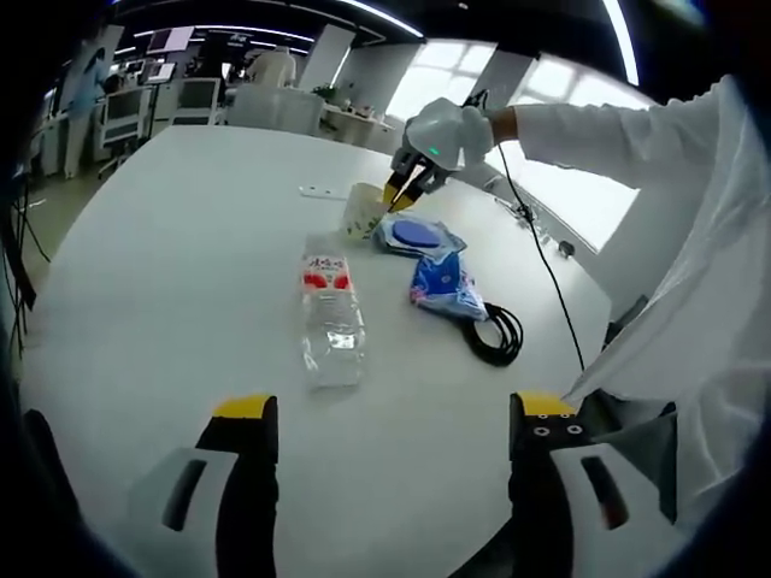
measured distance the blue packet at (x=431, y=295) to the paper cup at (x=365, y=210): 14.9 cm
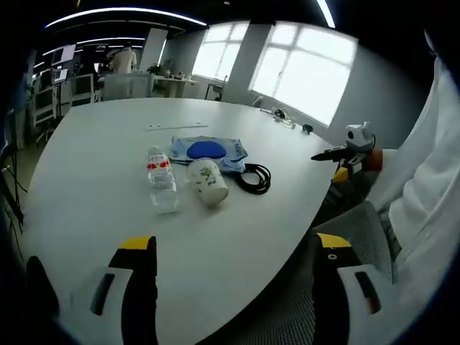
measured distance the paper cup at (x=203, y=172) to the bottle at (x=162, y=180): 8.2 cm
